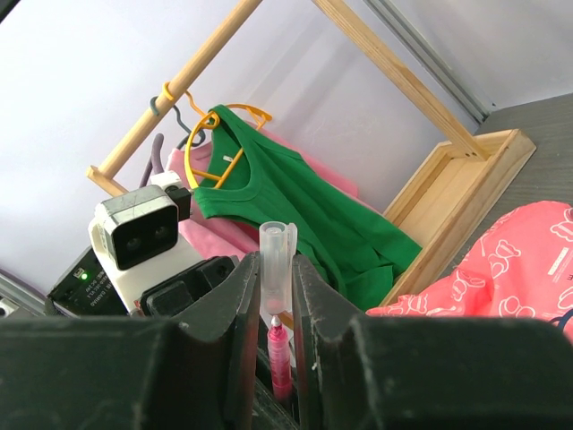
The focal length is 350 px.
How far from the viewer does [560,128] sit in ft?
2.065

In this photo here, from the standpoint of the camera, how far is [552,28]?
61.1 cm

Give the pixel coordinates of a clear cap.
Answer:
[276, 255]

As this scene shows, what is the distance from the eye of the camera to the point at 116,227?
0.623 ft

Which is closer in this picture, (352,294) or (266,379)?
(266,379)

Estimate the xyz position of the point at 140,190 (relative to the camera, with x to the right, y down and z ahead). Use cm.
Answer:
(-8.6, -1.7, 21.2)

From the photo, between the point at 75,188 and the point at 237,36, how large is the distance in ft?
1.607

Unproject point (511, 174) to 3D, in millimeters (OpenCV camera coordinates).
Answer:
(417, -81, 632)

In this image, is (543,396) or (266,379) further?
(266,379)

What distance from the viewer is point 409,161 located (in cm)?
89.9

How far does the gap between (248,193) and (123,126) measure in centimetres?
38.1

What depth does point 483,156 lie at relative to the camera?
2.374 ft

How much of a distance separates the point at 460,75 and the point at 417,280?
0.564 m

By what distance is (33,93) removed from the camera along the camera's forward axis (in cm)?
71.6

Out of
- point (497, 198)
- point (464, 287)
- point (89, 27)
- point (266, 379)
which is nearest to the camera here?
point (266, 379)

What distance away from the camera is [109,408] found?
29mm

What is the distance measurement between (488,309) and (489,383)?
47.9 cm

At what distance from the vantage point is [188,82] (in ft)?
1.998
